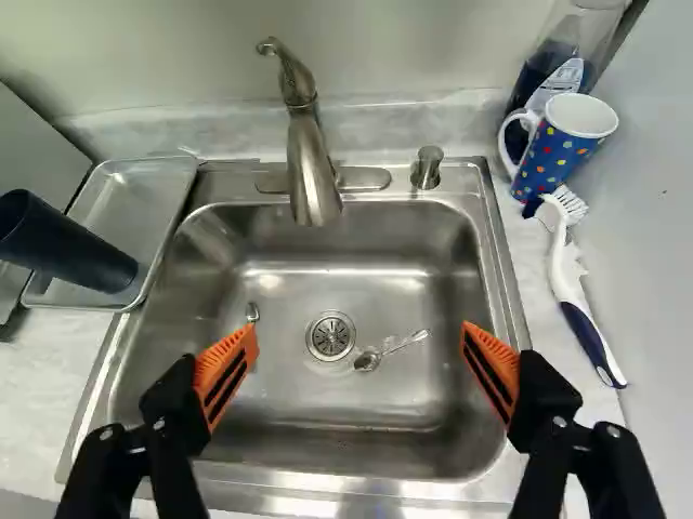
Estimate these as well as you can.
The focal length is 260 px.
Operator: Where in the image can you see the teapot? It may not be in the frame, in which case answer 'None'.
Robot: None
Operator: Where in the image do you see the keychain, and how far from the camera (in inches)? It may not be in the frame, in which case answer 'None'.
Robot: None
Operator: Locate a sink and estimate the distance from the camera (inches). It may not be in the frame, in which case answer 'None'.
Robot: column 347, row 433, 18.8 in
